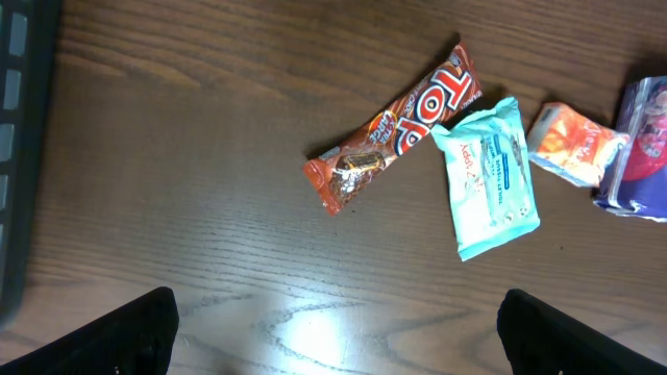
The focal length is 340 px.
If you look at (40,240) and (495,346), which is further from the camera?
(495,346)

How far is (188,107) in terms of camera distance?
286 millimetres

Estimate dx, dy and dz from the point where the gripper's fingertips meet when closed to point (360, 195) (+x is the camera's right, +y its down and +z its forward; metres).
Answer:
(0.023, -0.027, 0.216)

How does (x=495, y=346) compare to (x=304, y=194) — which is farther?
(x=495, y=346)

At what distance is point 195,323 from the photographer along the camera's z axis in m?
0.313

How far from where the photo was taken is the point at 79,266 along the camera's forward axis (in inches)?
11.62

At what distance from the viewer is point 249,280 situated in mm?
312

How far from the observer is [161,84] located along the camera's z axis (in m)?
0.281

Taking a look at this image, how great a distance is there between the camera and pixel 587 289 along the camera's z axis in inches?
13.73

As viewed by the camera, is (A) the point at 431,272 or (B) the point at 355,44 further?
(A) the point at 431,272

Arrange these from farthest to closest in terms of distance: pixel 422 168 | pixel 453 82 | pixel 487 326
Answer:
pixel 487 326 > pixel 422 168 > pixel 453 82

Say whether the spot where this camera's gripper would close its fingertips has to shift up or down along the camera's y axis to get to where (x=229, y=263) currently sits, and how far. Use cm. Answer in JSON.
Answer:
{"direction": "down", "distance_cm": 3.5}

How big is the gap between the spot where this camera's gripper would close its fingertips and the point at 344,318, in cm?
24.9

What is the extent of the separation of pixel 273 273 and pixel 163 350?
0.743ft

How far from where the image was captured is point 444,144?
0.279 metres

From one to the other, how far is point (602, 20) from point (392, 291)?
1.051ft

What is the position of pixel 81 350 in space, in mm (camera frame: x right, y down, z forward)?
(-47, 30, 62)

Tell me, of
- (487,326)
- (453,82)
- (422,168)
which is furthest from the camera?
(487,326)

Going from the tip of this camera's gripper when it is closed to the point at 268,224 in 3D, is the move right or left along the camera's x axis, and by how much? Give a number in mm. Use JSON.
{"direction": "left", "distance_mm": 61}

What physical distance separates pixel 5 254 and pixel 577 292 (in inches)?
20.38

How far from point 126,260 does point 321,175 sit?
0.190 meters

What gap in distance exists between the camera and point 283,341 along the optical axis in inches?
12.74

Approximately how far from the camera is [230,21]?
0.280m

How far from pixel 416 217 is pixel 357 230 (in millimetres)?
57

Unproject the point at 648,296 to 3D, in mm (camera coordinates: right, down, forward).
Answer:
(332, 115, 357)

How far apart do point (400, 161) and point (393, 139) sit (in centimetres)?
3.3

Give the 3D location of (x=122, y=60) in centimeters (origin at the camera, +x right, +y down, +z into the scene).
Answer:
(-17.6, -10.5, 27.6)
